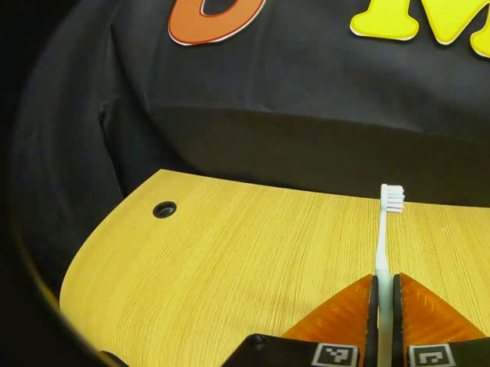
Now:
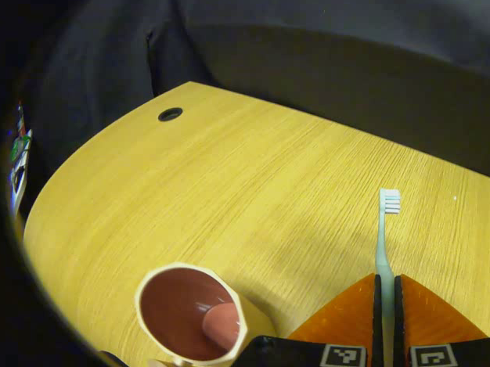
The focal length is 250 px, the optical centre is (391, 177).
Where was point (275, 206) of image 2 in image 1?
[324, 271]
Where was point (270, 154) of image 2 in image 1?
[288, 230]
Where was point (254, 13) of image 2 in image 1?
[235, 97]
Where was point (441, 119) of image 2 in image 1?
[420, 173]
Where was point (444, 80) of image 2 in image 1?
[419, 145]
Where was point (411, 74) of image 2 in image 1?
[394, 144]
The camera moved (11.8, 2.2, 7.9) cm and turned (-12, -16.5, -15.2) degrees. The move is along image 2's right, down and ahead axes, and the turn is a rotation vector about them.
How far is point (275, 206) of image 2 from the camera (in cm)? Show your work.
Match in image 1: (324, 271)
Lens distortion: too large to triangulate
Depth ≈ 27.8 cm
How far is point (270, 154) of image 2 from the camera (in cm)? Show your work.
Match in image 1: (288, 230)
Lens distortion: too large to triangulate
Depth ≈ 34.4 cm
